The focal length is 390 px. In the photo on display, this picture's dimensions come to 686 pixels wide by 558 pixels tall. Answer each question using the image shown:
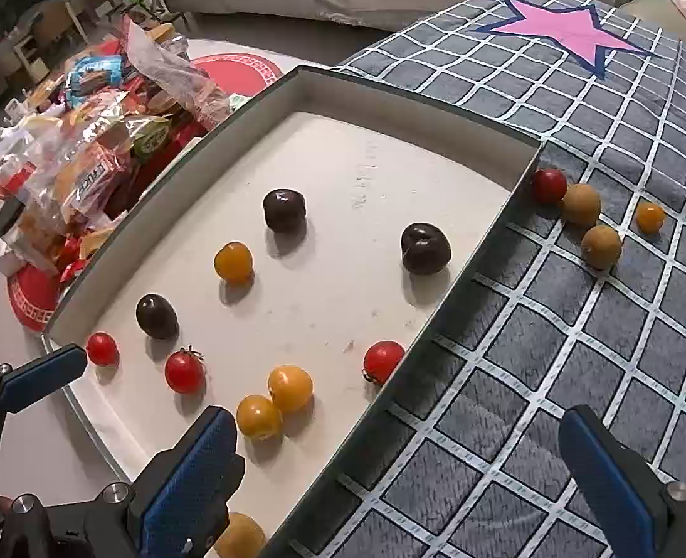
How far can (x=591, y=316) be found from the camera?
180 millimetres

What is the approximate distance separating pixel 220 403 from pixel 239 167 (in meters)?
0.177

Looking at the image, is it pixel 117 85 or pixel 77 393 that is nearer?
pixel 77 393

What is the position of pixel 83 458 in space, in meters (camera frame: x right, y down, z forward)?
(-0.215, 0.136, 0.234)

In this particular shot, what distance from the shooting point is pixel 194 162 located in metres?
0.267

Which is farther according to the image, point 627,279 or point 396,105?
point 396,105

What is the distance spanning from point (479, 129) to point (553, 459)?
203 mm

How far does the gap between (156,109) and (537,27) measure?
26.07 inches

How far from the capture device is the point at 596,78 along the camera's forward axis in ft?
0.919

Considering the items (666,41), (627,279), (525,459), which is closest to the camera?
(525,459)

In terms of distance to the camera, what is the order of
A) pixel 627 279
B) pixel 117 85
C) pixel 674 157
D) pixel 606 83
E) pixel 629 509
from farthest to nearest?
pixel 117 85 > pixel 606 83 > pixel 674 157 > pixel 627 279 > pixel 629 509

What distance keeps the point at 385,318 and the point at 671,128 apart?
316 mm

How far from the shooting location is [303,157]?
10.88 inches

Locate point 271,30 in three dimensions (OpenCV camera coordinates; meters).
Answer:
(-0.386, -1.197, 1.573)

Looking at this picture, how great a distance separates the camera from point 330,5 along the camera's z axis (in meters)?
1.174

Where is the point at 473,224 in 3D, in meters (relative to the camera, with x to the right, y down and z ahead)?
(0.077, -0.033, 0.221)

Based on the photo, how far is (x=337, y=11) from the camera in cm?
118.3

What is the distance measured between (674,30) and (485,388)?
855 millimetres

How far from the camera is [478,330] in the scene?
0.627 ft

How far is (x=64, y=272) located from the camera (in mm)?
493

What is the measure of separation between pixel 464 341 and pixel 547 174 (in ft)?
0.391

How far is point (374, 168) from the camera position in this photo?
0.256 meters

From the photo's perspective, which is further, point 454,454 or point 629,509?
point 454,454
